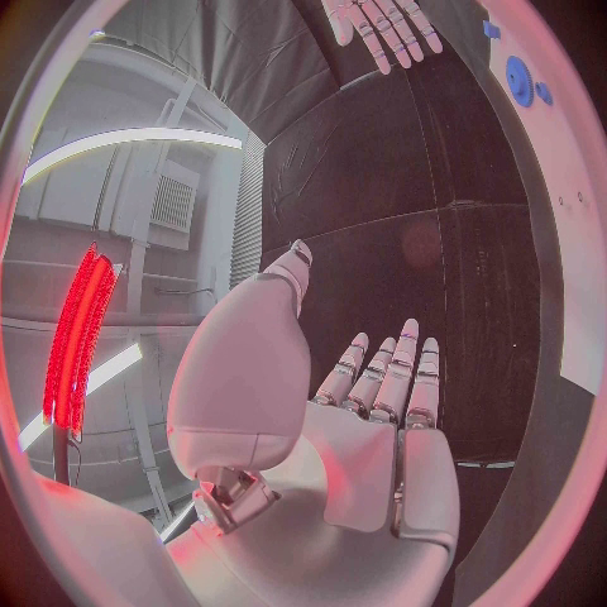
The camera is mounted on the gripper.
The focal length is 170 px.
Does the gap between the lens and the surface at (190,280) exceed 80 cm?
yes

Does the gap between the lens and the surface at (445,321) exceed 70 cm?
no

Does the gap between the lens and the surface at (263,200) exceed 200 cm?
no

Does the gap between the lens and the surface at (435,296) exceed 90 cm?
no

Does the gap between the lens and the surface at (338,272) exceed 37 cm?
yes

